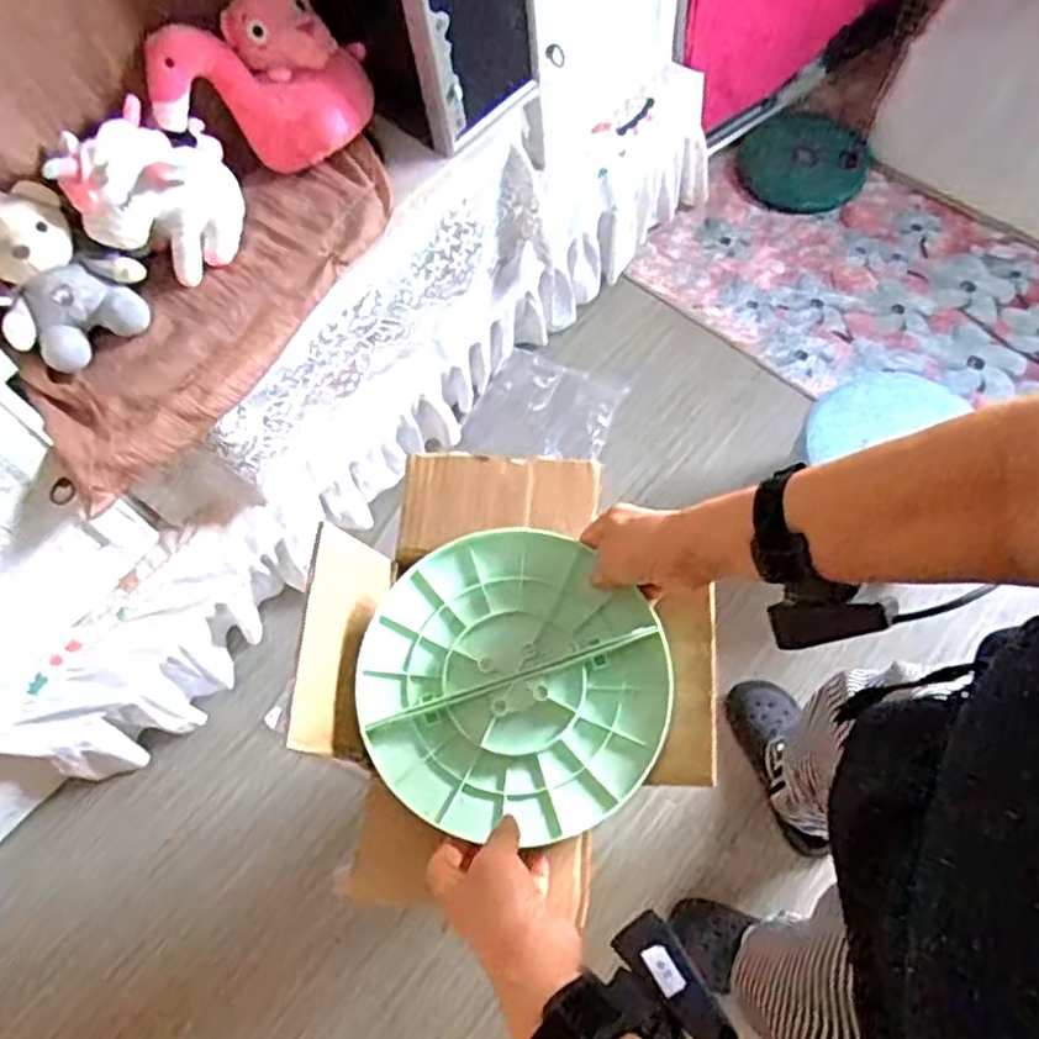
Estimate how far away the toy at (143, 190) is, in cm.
94.2
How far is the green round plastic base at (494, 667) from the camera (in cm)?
59.5
